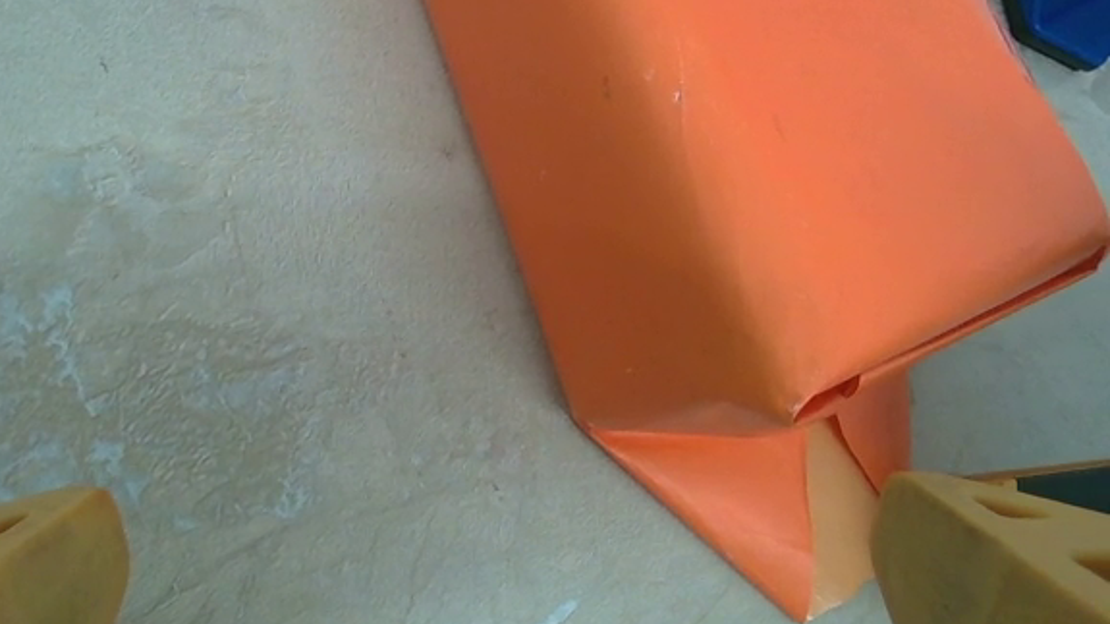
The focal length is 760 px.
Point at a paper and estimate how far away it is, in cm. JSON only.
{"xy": [742, 89], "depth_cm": 15.5}
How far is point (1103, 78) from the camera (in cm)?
41.2
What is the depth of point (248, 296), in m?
0.17
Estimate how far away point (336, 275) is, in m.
0.18
